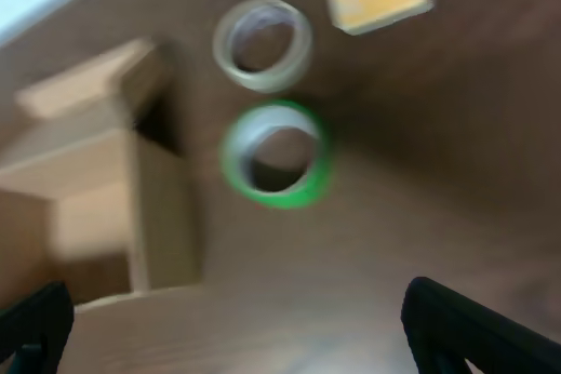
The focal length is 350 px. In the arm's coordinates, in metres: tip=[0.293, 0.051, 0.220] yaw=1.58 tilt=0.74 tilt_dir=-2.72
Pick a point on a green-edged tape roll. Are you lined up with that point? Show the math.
Green-edged tape roll: pixel (277, 115)
Going straight down, the gripper lands at: (327, 278)
Error right in the picture ≈ -0.033 m
Error up in the picture ≈ 0.143 m
Picture right, in the arm's axes = (cos(yaw), sin(yaw)) = (cos(1.58), sin(1.58)) = (-0.009, 1.000)
Picture up, in the arm's axes = (-sin(yaw), cos(yaw)) = (-1.000, -0.009)
Move = error right × picture right + error up × picture up = -0.033 × (-0.009, 1.000) + 0.143 × (-1.000, -0.009) = (-0.143, -0.034) m
Goal = tip + move = (0.293, 0.051) + (-0.143, -0.034) = (0.150, 0.017) m
Length of the move = √((-0.143)² + (-0.034)²) = 0.147 m
Lined up (within 0.02 m)? 0.147 ≥ 0.02, so no
